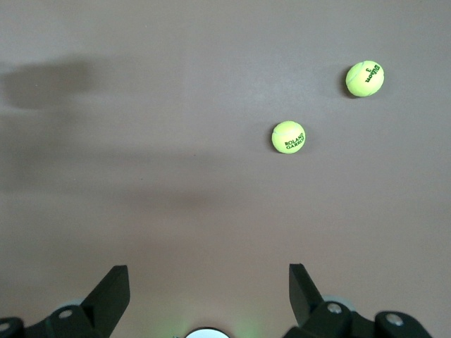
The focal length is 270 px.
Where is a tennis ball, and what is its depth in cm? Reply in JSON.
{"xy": [365, 75], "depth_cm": 52.4}
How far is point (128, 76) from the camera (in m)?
0.592
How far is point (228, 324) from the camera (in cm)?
70.4
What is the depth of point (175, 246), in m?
0.666
